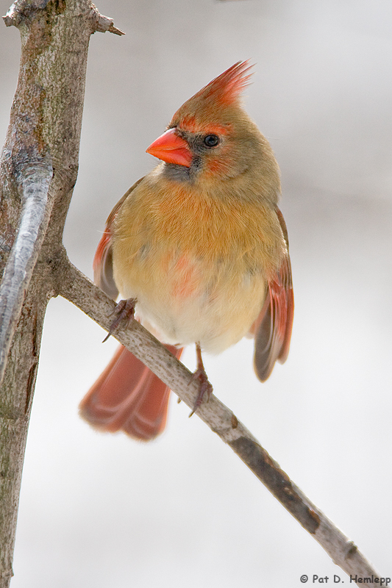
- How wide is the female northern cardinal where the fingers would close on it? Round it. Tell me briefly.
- Close to 4 in.
